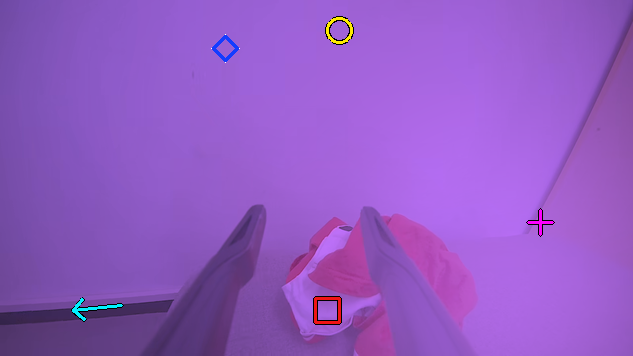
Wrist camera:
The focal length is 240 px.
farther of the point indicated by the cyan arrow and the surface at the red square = The point indicated by the cyan arrow
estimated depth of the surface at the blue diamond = 45.6 cm
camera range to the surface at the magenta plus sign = 92.6 cm
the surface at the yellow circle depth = 50.6 cm
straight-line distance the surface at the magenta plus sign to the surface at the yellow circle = 105.2 cm
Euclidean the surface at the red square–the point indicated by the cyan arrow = 70.0 cm
